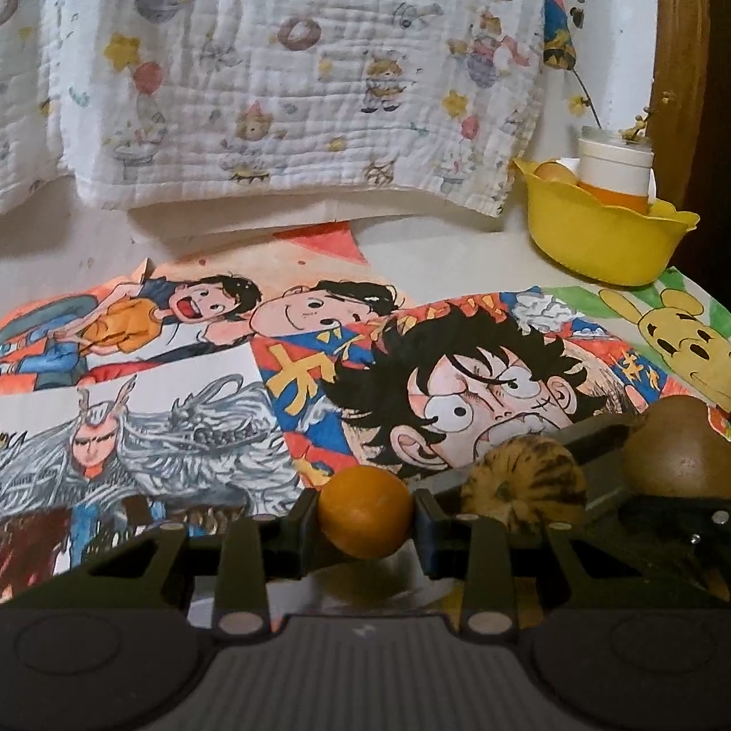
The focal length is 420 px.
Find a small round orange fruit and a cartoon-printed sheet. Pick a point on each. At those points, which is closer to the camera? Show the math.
Small round orange fruit: at (366, 507), depth ≈ 13.3 cm
Cartoon-printed sheet: at (38, 481), depth ≈ 17.6 cm
Comparison: 13.3 < 17.6
Closer to the camera: small round orange fruit
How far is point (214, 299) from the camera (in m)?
0.332
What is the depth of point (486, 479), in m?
0.159
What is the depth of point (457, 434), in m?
0.229
